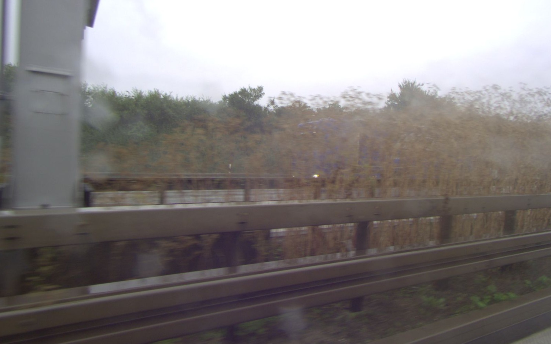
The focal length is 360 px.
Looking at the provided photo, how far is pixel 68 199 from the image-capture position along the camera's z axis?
3.12 meters

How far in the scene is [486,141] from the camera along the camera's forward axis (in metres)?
4.91

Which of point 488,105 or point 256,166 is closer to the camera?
point 256,166

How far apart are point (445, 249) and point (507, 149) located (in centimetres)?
199

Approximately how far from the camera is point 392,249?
11.6 ft

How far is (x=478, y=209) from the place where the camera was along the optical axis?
436 cm

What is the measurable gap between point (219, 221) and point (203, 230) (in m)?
0.13

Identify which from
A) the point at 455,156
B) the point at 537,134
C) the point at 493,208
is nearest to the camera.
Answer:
the point at 455,156

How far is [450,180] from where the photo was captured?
419 centimetres

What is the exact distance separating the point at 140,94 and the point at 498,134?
26.4m

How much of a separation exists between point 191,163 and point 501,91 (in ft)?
14.2

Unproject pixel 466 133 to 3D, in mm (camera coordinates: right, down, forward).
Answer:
(2339, -456, 4434)

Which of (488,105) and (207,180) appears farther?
(488,105)

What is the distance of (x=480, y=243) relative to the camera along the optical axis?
3803 millimetres

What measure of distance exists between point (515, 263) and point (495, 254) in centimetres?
133

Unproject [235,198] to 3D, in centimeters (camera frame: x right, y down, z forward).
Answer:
(-57, 36, 507)

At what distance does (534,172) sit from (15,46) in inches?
235

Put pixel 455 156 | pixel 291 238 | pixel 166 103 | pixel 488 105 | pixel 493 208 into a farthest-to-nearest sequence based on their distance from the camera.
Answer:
pixel 166 103, pixel 488 105, pixel 493 208, pixel 455 156, pixel 291 238

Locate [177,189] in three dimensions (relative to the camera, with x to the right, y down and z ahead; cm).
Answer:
(-137, 24, 499)

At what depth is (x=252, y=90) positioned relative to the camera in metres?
31.8

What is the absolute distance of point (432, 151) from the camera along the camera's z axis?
13.0 feet

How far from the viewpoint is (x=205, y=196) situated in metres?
4.99

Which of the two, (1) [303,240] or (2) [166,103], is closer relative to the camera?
(1) [303,240]
